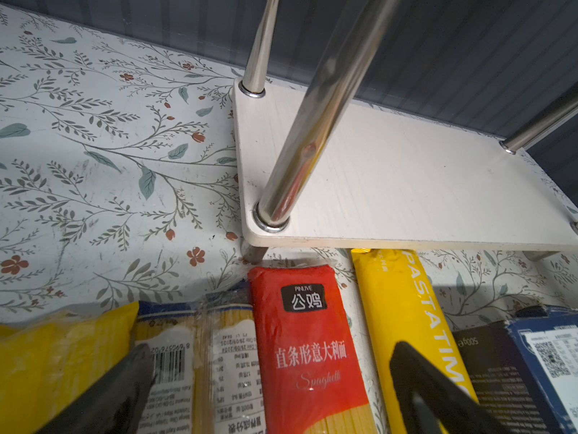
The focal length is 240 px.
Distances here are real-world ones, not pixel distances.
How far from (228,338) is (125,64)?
0.36m

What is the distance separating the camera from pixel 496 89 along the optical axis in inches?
23.60

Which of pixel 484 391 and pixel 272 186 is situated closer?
pixel 272 186

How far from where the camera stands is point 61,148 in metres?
0.22

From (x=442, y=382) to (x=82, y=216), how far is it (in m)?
0.26

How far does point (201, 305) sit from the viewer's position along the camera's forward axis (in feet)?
0.58

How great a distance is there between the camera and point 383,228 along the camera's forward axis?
9.13 inches

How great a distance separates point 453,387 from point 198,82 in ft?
1.33

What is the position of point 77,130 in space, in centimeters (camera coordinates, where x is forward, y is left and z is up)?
(23.9, 22.2, 8.5)

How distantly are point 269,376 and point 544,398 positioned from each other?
0.635 feet

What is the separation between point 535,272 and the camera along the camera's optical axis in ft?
1.32

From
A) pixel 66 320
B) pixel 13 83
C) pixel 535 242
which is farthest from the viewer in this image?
pixel 535 242

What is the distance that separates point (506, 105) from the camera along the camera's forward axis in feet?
2.11

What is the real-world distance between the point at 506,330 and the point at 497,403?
0.05 metres

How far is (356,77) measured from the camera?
0.10 m

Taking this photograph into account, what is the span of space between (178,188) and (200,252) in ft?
0.24

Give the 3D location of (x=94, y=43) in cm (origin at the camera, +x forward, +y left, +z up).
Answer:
(31.5, 26.7, 22.2)

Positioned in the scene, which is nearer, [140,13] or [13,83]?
[13,83]

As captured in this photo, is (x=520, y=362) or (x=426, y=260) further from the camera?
(x=426, y=260)

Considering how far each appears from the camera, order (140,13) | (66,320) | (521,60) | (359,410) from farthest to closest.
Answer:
(521,60) → (140,13) → (359,410) → (66,320)

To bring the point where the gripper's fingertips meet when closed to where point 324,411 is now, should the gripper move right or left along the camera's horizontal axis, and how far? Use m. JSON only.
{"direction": "right", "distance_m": 0.031}

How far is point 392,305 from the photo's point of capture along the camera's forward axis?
0.24 m

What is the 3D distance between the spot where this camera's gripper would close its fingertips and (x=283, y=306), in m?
0.10

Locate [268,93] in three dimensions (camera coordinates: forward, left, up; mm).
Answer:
(282, 25, 134)

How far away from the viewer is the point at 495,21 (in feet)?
1.56

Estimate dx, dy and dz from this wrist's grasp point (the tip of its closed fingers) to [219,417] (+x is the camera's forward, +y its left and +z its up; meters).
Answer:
(0.051, 0.035, -0.062)

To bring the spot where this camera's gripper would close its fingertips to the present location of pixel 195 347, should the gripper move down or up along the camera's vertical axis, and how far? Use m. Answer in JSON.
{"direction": "down", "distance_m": 0.031}
